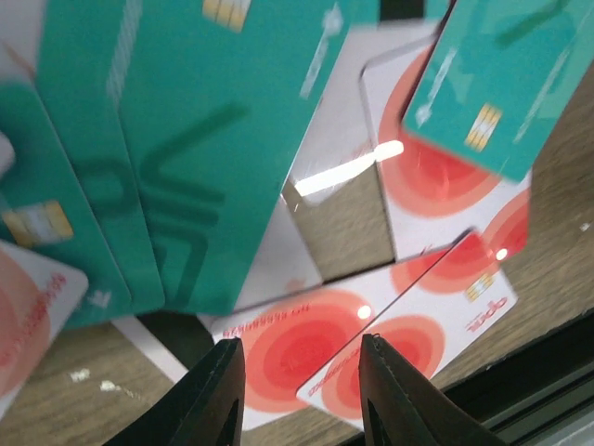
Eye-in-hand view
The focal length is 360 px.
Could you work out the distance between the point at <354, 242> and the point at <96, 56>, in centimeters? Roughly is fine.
8cm

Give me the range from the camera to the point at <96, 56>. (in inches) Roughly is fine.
3in

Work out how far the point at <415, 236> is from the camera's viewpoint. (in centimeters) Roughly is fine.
12cm

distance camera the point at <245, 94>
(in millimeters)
79mm

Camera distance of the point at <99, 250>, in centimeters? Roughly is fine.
8cm

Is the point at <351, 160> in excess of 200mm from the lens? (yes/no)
No

